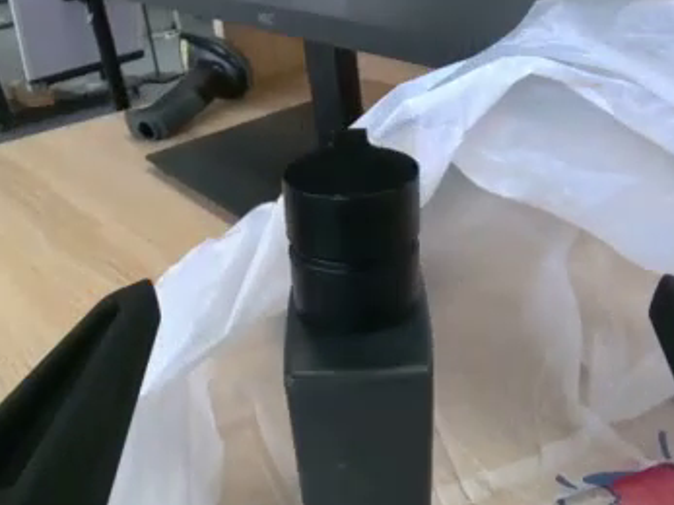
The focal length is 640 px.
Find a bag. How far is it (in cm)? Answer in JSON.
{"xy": [626, 146], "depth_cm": 18.7}
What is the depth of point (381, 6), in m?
0.321
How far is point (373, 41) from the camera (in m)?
0.332
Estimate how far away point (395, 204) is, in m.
0.120
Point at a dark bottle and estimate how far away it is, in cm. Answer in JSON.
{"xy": [358, 350], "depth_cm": 13.3}
